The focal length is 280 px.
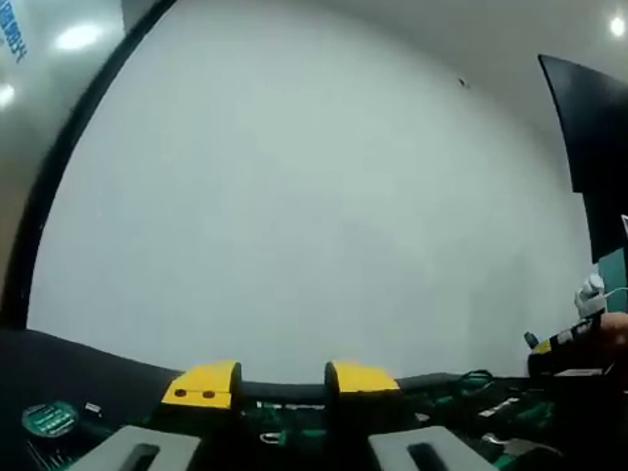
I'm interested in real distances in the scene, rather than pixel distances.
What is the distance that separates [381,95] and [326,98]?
28.3cm

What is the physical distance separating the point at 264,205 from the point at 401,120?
2.275 ft

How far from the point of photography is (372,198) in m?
0.845

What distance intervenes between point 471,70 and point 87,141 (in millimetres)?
2168

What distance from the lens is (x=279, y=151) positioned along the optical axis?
2.529ft

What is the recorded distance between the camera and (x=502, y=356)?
0.924 meters

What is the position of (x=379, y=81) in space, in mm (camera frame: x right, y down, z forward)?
(299, -664, 1058)

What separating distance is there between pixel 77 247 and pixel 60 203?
0.462 ft

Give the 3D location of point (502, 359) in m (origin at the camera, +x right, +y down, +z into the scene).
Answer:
(0.835, 0.525, 0.922)

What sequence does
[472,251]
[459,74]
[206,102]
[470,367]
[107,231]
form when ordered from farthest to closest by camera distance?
[459,74] > [472,251] > [470,367] > [206,102] > [107,231]

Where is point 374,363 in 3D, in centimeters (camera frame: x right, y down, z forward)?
(17.3, 35.1, 70.5)

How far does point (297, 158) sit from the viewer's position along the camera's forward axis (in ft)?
2.578

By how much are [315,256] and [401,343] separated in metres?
0.369

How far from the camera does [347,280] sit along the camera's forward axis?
74.0cm

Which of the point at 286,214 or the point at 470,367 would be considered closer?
the point at 286,214

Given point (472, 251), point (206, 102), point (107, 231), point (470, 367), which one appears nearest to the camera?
point (107, 231)

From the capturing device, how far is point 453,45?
4.283 ft

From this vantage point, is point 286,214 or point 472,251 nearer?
point 286,214

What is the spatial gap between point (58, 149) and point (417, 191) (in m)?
1.143

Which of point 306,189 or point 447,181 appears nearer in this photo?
point 306,189

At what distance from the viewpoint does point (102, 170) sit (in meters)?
0.566

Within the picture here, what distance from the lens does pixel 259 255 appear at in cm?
67.0

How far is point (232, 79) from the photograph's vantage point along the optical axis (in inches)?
31.07
